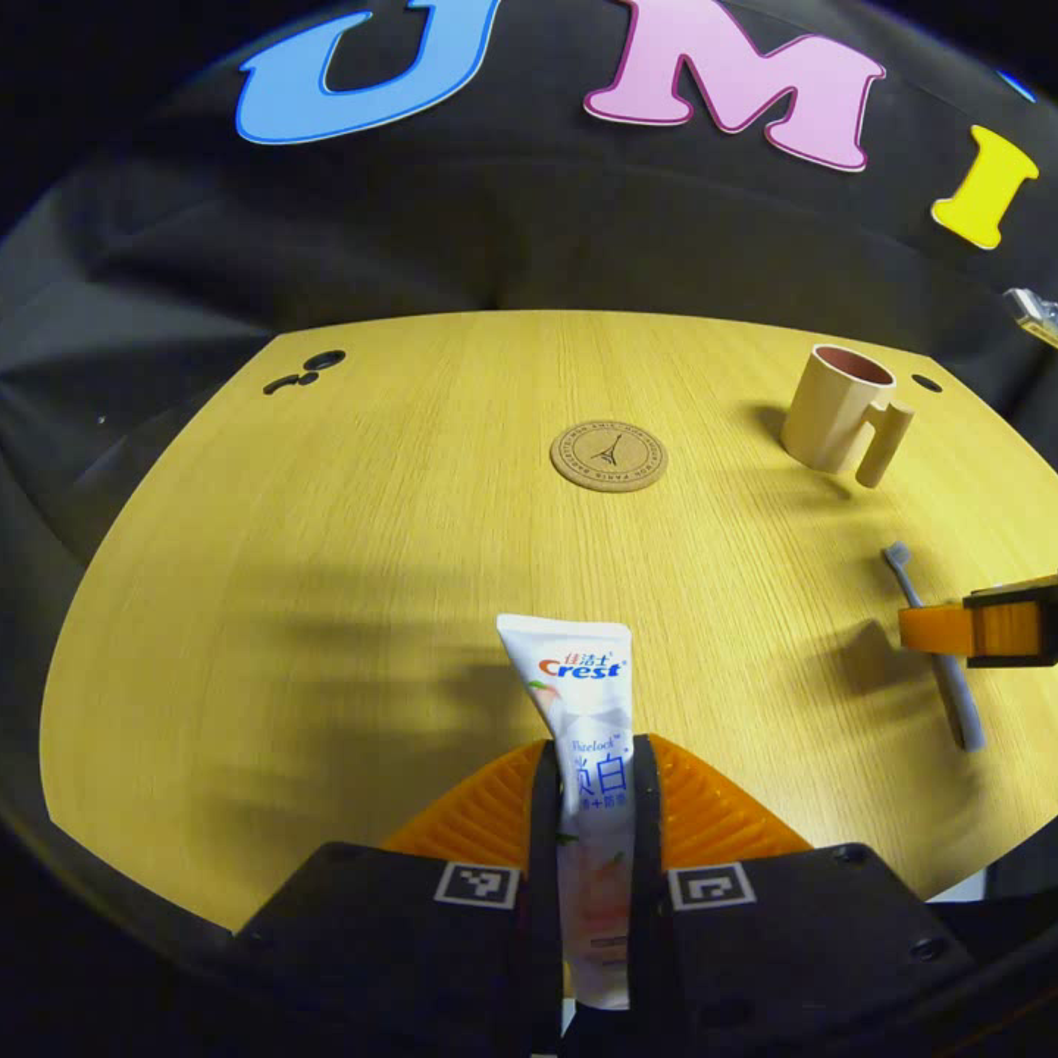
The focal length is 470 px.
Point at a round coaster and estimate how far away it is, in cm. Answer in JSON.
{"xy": [609, 453], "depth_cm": 36.8}
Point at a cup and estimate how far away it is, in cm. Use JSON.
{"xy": [841, 410], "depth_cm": 32.4}
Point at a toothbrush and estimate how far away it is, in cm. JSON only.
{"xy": [961, 710], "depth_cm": 22.1}
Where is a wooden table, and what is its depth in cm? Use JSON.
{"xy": [325, 617], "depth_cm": 24.6}
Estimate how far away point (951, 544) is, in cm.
33.9
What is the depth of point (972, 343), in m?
0.578
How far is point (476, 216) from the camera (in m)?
0.403
